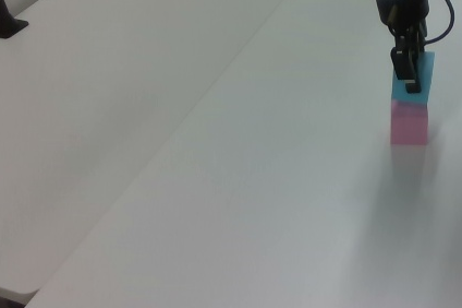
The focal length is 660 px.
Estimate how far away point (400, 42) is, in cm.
98.2
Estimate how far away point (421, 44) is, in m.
1.061
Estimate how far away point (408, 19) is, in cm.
96.3
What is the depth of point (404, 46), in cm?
97.8
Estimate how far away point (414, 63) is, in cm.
101.0
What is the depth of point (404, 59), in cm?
97.2
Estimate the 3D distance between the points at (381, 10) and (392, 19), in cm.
2.1
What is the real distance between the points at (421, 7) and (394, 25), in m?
0.046
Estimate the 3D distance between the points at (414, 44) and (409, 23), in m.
0.046
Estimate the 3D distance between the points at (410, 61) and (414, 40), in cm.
4.2
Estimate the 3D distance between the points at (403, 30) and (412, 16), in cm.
2.4
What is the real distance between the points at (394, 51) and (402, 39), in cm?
2.6
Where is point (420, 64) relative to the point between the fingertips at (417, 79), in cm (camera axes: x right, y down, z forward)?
0.6, -2.4, 1.7
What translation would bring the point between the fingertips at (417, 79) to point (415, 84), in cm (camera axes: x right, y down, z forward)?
-1.1, 1.0, -4.4
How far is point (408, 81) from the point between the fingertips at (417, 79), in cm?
5.0
